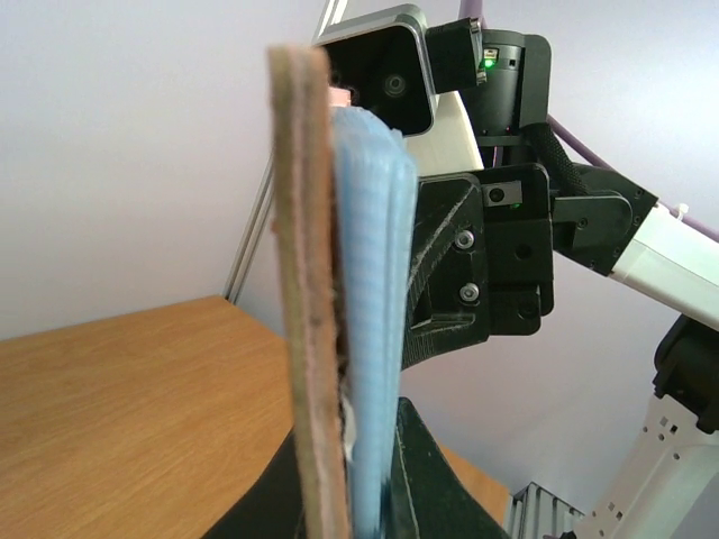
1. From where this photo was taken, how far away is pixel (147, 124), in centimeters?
64.6 cm from the camera.
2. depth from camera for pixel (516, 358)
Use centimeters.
I'd say 77.9 cm.
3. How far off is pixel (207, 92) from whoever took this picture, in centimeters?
70.9 cm or so.
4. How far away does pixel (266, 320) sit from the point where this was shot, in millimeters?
That's 991 mm.
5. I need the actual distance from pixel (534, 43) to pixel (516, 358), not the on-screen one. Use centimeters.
Close to 64.7 cm.
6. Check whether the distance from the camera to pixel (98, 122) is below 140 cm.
Yes
